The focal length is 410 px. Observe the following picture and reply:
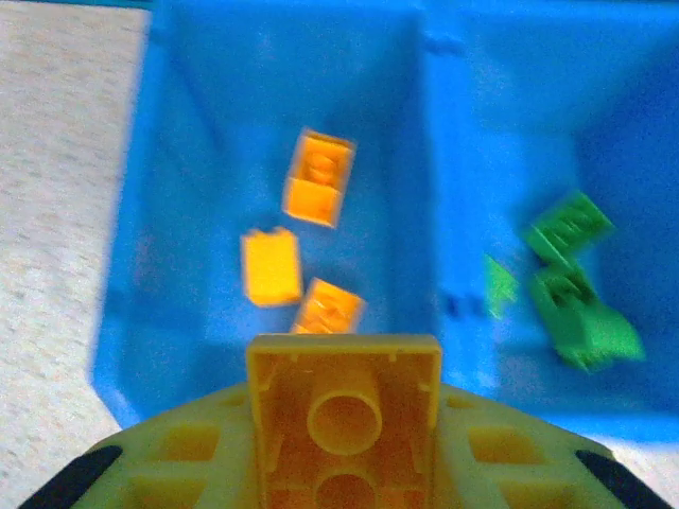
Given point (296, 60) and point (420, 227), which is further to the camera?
point (296, 60)

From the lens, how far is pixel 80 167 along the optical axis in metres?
0.302

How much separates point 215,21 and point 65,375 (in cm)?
23.6

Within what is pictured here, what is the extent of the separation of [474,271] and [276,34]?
172 millimetres

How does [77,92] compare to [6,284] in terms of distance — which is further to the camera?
[77,92]

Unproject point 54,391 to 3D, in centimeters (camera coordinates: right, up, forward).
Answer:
(-18.1, -8.8, 26.0)

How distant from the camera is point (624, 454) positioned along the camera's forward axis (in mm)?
266

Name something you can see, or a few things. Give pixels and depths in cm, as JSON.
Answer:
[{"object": "orange brick", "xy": [345, 371], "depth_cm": 6.8}]

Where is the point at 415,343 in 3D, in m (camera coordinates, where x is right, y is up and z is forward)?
(0.012, -0.014, 0.066)

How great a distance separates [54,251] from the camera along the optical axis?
0.284 meters

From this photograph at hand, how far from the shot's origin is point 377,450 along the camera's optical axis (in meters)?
0.073

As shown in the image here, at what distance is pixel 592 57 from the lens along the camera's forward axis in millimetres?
248

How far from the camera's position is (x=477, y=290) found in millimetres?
176

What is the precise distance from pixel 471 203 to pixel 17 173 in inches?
12.51

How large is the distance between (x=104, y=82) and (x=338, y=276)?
0.795ft

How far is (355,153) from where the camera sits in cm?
31.1

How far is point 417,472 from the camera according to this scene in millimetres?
57

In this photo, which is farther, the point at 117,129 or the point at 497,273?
the point at 117,129
